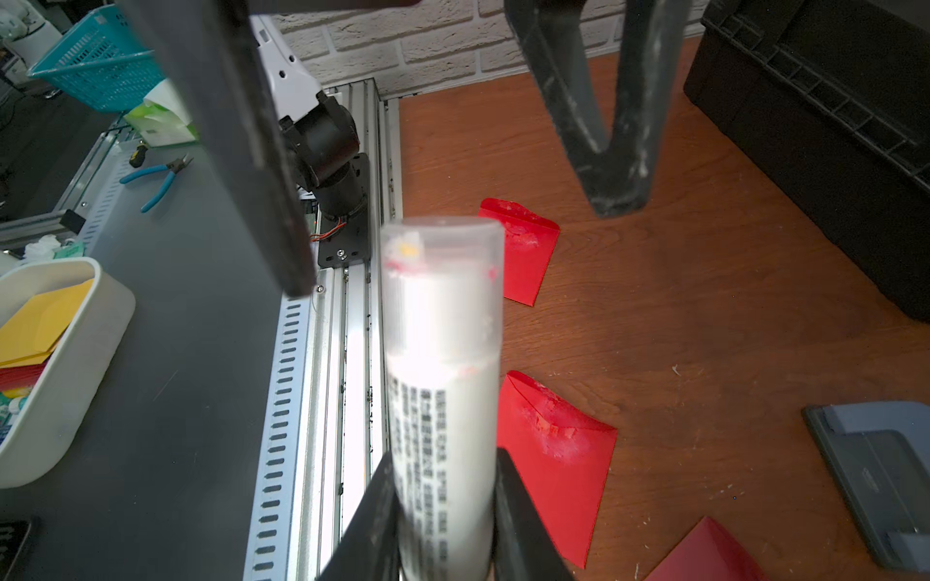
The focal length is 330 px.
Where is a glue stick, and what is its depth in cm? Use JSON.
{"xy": [441, 255], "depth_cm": 5.8}
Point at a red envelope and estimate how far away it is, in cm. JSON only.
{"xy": [557, 442], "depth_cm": 30.0}
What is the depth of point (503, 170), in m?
0.463
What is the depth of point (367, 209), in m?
0.460
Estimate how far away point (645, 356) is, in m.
0.325
